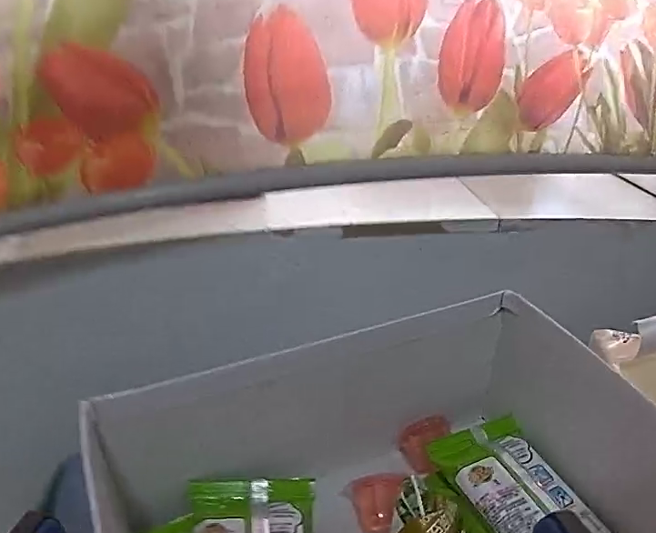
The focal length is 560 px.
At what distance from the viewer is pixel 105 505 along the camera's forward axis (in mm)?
236

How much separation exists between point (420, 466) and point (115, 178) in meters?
0.296

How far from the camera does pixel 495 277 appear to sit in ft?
1.623

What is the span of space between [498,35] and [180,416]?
357 millimetres

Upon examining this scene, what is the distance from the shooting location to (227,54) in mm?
361

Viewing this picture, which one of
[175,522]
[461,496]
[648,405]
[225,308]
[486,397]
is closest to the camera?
[648,405]

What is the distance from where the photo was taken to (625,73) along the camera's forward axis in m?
0.440

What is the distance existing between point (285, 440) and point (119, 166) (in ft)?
0.724

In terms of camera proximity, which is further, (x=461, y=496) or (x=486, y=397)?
(x=486, y=397)

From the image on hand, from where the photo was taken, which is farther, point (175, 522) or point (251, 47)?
point (251, 47)

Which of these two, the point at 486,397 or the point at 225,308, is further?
the point at 225,308

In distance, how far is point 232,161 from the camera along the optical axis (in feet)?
1.299

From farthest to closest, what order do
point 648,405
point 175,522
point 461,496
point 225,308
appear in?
1. point 225,308
2. point 461,496
3. point 175,522
4. point 648,405

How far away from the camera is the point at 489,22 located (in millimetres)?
392

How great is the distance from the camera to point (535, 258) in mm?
495

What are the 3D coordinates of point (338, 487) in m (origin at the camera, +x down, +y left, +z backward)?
(0.150, -0.008, -0.361)

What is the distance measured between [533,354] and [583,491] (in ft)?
0.328

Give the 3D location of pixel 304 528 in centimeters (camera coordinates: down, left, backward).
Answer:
(15.2, 1.3, -30.0)

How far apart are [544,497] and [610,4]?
0.401 metres

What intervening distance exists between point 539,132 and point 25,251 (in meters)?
0.449

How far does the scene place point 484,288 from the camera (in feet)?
1.630

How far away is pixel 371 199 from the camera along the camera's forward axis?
50.4 centimetres

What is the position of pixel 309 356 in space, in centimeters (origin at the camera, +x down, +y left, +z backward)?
(5.2, 1.1, -32.2)
